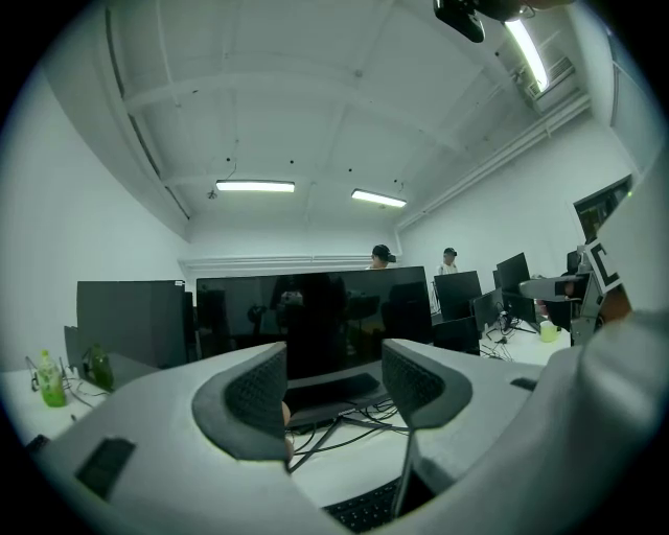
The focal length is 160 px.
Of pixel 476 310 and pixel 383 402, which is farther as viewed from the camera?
pixel 476 310

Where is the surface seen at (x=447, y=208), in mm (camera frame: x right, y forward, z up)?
(2457, 2952, 1276)

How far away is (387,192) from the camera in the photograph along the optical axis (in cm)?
339.4

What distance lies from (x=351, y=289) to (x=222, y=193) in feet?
11.874

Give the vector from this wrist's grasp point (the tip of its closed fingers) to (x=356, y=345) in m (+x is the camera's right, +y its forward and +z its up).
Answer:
(0.041, 0.246, -0.138)

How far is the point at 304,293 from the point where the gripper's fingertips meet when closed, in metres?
0.246

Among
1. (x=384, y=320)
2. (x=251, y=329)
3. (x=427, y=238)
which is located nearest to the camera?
(x=251, y=329)

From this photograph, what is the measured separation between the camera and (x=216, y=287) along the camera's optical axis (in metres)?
0.289

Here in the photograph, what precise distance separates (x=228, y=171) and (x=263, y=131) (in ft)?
3.251

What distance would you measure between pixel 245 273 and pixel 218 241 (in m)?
0.932

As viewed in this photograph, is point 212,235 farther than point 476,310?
Yes

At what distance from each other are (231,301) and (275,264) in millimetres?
3146

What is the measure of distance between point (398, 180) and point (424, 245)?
5.530ft

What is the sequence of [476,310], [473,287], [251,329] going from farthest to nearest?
[473,287] → [476,310] → [251,329]

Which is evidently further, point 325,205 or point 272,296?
point 325,205

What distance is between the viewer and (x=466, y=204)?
253.3cm

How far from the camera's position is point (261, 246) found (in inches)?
128.31

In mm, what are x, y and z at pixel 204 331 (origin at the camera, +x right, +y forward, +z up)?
(-285, 268, -142)

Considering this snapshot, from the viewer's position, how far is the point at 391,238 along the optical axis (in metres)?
4.318

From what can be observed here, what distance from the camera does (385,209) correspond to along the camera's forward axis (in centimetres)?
393.4

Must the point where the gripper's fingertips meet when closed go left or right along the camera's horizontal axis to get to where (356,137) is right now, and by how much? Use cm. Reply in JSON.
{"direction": "right", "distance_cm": 31.7}

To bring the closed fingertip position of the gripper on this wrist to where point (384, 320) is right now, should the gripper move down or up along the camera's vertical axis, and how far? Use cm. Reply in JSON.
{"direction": "down", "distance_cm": 8.7}

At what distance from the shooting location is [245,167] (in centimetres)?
226.1

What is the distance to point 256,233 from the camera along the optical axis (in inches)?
128.23

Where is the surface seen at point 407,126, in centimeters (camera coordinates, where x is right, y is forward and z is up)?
(110.6, 187.1, 218.6)

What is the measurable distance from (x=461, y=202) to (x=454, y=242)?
0.874 metres

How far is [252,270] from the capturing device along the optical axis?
3.150 metres
